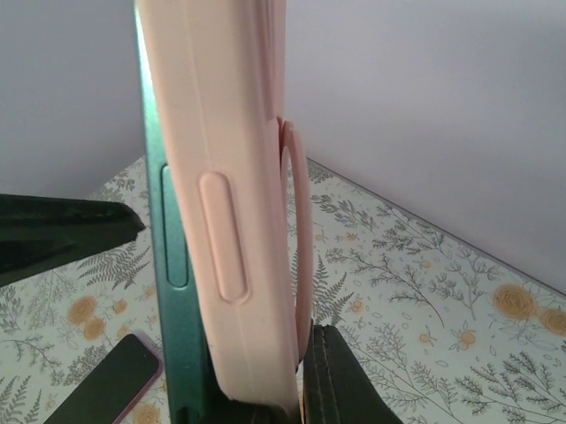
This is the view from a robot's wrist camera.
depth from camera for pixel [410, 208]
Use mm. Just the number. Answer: 494
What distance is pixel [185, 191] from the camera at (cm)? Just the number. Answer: 4.6
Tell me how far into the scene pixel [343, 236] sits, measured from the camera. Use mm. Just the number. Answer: 489
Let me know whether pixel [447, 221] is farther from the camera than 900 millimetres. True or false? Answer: false
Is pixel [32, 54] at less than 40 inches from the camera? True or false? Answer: true
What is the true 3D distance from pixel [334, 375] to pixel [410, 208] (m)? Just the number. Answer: 0.457
